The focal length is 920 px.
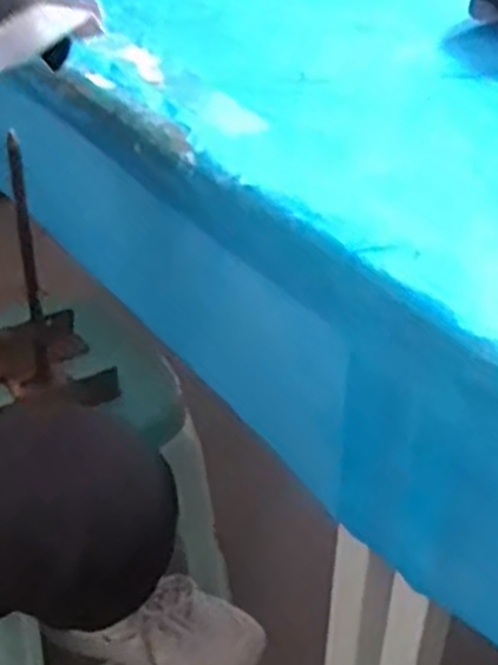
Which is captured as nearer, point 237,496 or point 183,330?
point 183,330

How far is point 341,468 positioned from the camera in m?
0.746

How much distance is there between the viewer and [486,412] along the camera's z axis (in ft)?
1.800

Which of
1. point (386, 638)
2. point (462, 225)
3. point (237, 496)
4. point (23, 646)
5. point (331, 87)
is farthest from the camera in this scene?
point (237, 496)

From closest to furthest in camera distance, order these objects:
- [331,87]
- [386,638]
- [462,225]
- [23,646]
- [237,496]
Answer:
[462,225] < [386,638] < [331,87] < [23,646] < [237,496]

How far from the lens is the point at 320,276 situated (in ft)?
2.153

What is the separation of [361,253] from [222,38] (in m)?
0.423

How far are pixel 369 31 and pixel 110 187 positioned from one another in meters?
0.336

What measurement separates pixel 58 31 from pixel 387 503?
41.1 centimetres

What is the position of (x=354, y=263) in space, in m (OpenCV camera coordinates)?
(0.072, -0.046, 0.623)

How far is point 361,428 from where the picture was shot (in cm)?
69.3

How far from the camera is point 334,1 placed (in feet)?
3.492

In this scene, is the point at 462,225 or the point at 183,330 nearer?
the point at 462,225

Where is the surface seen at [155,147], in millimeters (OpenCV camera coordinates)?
(-79, -156, 783)

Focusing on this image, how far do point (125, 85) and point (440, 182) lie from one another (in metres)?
0.315

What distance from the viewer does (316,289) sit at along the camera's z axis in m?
0.666

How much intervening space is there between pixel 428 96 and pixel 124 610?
536 millimetres

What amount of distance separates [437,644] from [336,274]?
0.351m

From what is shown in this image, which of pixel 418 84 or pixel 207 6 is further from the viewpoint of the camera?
pixel 207 6

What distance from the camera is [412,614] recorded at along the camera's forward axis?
2.491ft

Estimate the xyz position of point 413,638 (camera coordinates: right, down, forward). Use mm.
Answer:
(139, 258, 764)

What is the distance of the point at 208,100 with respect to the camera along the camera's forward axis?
2.669 feet

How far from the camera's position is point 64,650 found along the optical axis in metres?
0.998
